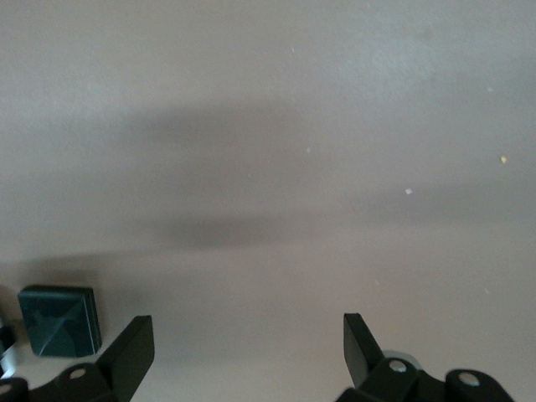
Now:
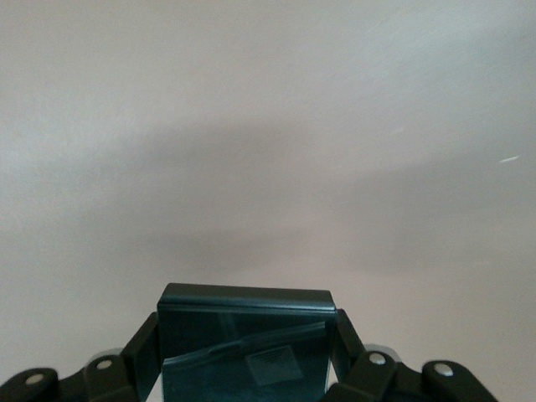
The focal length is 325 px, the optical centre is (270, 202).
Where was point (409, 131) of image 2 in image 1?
[319, 152]
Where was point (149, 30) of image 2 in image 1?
[79, 19]
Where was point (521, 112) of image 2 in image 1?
[423, 150]
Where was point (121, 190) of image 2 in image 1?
[43, 169]
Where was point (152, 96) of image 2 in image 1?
[79, 84]
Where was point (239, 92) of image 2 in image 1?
[163, 92]
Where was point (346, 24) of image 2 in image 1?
[267, 43]
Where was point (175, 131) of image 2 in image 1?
[99, 120]
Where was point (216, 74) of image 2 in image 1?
[141, 72]
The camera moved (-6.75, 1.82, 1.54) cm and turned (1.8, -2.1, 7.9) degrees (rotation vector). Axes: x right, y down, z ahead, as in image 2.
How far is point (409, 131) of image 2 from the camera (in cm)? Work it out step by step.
Match in image 1: (319, 152)
Lens distortion: small
Without the rotation = (319, 152) rotated by (-1.8, 2.1, -7.9) degrees = (324, 155)
Parallax in x = 324 - 409 = -85 px
Pixels from centre = 324 - 270 = 54 px
Depth = (focal length * move right - pixels from centre * move ahead) / parallax = (325 * (-6.75) - 54 * 1.54) / (-85) = (-2193.75 - 83.16) / (-85) = -2276.91 / (-85) = 26.8 cm
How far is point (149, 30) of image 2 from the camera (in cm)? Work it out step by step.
Match in image 1: (79, 19)
Lens distortion: small
Without the rotation = (79, 19) rotated by (-1.8, 2.1, -7.9) degrees = (76, 62)
Parallax in x = 76 - 149 = -73 px
Pixels from centre = 76 - 270 = -194 px
Depth = (focal length * move right - pixels from centre * move ahead) / parallax = (325 * (-6.75) - (-194) * 1.54) / (-73) = (-2193.75 - (-298.76)) / (-73) = -1894.99 / (-73) = 26.0 cm
